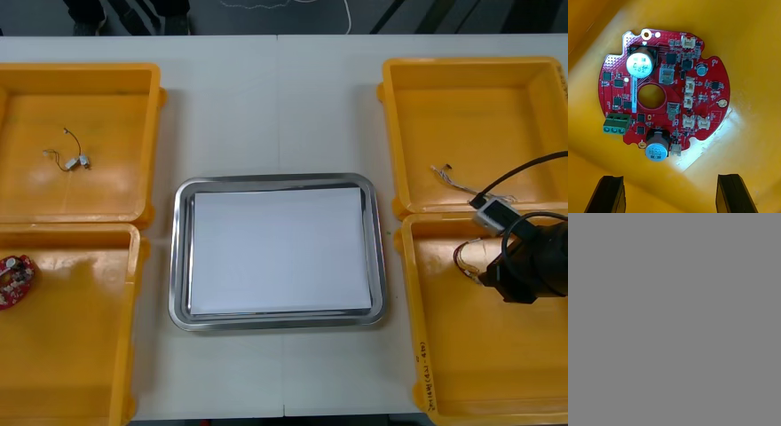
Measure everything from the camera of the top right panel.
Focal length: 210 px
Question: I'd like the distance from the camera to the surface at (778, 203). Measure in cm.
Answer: 24 cm.

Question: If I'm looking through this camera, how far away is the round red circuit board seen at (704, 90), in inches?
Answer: 6 in.

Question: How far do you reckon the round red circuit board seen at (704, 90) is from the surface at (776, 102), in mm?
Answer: 72 mm.

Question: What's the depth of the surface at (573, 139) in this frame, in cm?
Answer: 16 cm.

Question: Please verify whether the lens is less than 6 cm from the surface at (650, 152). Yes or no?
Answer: No.

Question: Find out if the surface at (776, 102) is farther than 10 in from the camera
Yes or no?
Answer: No.

